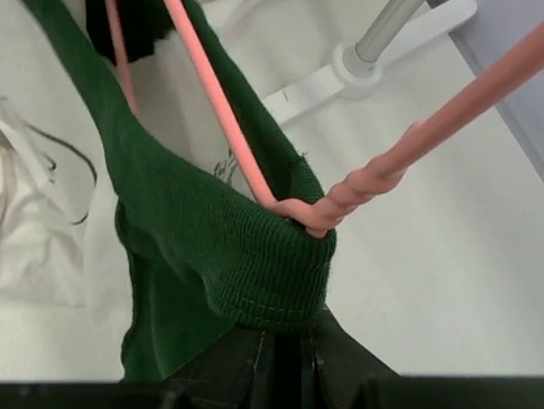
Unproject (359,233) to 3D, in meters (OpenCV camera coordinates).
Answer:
(0.087, 0.029, 0.510)

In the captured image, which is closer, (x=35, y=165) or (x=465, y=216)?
(x=35, y=165)

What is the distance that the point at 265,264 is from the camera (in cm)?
10.9

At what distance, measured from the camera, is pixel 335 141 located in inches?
20.69

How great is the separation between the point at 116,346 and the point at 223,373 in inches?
14.46

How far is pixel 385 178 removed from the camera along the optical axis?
0.317ft

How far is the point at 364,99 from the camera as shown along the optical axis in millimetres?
548

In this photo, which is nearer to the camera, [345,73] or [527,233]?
[345,73]

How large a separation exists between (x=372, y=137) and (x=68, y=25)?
1.294 ft

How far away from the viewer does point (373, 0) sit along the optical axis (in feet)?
1.901

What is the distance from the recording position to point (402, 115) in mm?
558

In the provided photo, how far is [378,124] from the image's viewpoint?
0.546 metres

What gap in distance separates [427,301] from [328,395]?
1.560ft

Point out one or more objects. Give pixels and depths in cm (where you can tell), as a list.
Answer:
- collar (253, 261): 11.1 cm
- pink hanger (211, 85)

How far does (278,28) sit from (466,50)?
0.795ft

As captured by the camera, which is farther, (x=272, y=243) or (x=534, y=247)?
(x=534, y=247)

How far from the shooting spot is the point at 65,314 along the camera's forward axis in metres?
0.414

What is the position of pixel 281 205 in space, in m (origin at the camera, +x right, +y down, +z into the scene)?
(0.002, 0.000, 0.115)
